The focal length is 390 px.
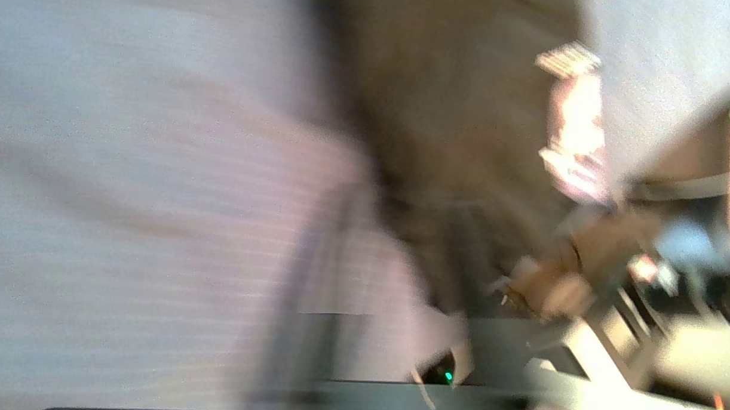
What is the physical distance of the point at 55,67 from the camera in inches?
5.65

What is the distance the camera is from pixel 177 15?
0.537 feet

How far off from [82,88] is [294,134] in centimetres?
9.2

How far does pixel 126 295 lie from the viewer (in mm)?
167

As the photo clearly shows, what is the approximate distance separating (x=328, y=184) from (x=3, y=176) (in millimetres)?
137

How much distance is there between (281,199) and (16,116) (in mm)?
109

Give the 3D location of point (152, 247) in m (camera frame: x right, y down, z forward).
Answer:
(-0.094, 0.019, 0.171)

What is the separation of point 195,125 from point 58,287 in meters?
0.09

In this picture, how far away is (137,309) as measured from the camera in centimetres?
16.9

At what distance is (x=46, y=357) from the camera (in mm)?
153

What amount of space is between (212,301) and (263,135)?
0.09 meters

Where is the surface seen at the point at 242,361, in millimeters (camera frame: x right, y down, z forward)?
(-65, 83, 203)

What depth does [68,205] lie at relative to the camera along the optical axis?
0.498ft

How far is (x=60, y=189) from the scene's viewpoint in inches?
5.88

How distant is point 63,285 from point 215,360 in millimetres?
77

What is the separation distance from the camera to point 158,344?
0.578 ft

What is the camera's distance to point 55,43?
0.14m

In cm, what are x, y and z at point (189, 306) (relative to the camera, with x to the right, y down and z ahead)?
(-8.3, 4.9, 18.3)
